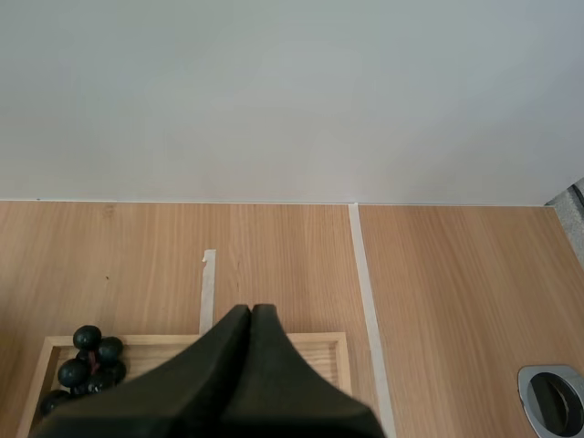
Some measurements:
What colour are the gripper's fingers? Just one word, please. Black
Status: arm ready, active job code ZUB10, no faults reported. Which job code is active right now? The active job code is ZUB10.
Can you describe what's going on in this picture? A wood-grain surface meets a plain pale panel, with strips of light tape running along the wood. A shallow wooden tray holds a cluster of dark round objects, partly hidden by the black gripper in front. At the lower right there is a grey-rimmed fitting with a dark oval centre.
Is the separation between the tray at (x=330, y=342) and the camera under 16 centimeters? Answer in JSON. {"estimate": false}
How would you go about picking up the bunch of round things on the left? Gently, supporting the whole cluster.
